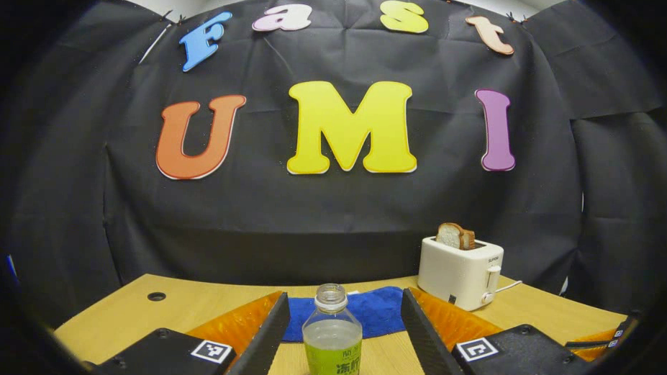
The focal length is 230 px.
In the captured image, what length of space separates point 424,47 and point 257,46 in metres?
0.526

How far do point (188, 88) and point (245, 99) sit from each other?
0.780ft

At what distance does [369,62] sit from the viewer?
55.8cm

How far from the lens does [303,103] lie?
0.540 metres

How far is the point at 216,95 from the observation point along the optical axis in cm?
55.7

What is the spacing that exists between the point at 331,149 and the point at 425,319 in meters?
0.481

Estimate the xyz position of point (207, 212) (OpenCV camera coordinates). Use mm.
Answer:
(-317, 68, 509)

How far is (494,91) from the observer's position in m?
0.520

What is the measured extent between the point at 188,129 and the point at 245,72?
25.1cm

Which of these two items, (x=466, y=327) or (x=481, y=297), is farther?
(x=481, y=297)

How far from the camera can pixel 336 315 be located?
6.33 inches

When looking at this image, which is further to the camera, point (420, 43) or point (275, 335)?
point (420, 43)

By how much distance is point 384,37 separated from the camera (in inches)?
22.19

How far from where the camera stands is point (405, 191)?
0.538 m

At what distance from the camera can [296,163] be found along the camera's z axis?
1.730 feet

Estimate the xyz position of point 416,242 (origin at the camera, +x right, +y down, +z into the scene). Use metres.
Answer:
(0.213, 0.159, 0.544)

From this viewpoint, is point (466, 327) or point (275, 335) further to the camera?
point (275, 335)

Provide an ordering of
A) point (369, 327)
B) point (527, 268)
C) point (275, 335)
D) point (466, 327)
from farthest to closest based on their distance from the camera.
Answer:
point (527, 268) > point (369, 327) > point (275, 335) > point (466, 327)

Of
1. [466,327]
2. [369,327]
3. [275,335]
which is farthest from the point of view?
[369,327]

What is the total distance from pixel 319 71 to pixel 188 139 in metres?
0.418

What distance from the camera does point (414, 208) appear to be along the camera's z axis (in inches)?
21.17

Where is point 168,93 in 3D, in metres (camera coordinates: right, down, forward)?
(-0.549, -0.358, 0.548)

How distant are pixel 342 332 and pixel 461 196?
0.528m
